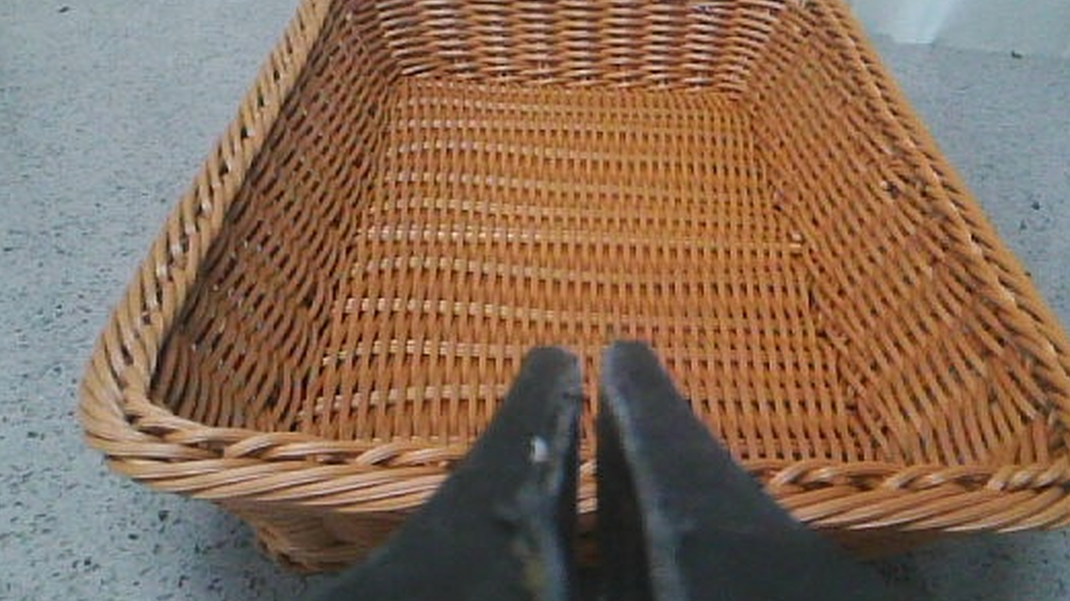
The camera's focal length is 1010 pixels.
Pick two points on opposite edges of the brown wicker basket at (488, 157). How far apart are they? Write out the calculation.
True size ≈ 24.2 cm
Edges: (142, 265), (997, 236)
Apparent size = √((997 − 142)² + (265 − 236)²) = 855 px
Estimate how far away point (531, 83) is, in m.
0.496
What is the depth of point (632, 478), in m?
0.081
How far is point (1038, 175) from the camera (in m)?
0.491
